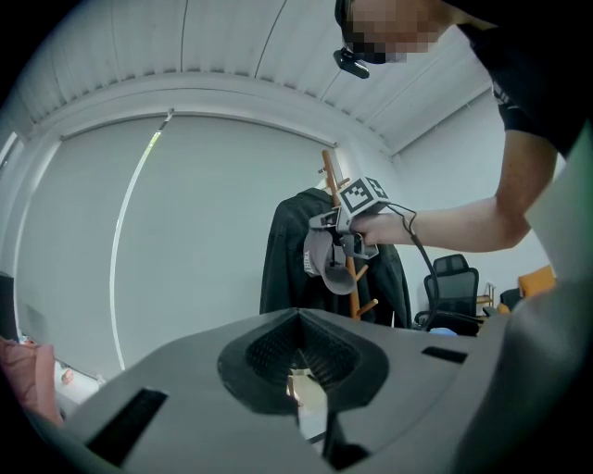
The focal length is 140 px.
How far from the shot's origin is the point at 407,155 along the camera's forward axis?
158.5 centimetres

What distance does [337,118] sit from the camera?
1.244 metres

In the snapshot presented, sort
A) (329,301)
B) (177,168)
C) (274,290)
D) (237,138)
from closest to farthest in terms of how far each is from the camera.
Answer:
(274,290) < (329,301) < (177,168) < (237,138)

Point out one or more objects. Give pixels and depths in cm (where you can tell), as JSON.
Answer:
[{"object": "stand", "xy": [333, 180], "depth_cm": 56.6}, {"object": "cap", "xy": [335, 264]}]

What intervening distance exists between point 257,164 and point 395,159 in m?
2.086

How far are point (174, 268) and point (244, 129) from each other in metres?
1.252

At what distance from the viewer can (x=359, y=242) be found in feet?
0.909

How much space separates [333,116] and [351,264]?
5.351ft

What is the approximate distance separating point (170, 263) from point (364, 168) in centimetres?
171.6

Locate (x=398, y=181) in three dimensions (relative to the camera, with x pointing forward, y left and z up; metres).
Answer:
(1.650, -1.456, 0.799)

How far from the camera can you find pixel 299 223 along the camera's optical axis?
454 mm

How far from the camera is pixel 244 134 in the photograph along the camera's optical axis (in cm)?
102.2

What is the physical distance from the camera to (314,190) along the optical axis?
533mm

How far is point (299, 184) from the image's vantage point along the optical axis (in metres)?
1.110

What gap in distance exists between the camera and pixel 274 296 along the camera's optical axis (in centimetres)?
37.0

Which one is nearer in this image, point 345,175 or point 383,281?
point 383,281

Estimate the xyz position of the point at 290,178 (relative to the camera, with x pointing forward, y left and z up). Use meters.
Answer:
(1.089, 0.048, 0.489)

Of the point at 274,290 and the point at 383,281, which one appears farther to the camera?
the point at 383,281
